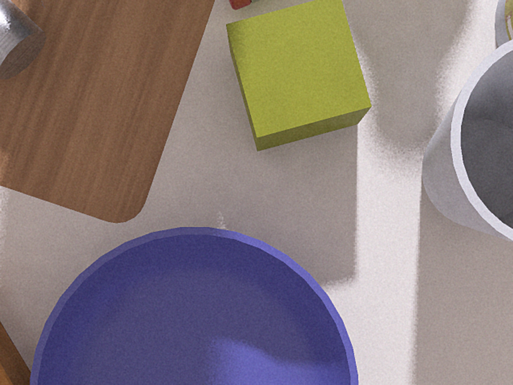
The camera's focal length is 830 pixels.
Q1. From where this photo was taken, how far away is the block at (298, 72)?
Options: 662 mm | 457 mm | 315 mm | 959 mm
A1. 315 mm

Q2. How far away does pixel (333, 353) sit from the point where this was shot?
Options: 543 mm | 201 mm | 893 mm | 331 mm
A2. 331 mm

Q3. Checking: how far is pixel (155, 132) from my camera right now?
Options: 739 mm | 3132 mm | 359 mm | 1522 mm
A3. 359 mm

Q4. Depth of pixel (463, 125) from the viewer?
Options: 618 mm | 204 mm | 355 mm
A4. 355 mm

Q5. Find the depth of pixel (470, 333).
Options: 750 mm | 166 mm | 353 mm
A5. 353 mm

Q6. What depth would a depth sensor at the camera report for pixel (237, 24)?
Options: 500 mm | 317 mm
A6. 317 mm

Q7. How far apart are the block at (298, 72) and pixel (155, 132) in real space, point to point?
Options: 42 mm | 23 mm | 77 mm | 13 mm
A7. 77 mm

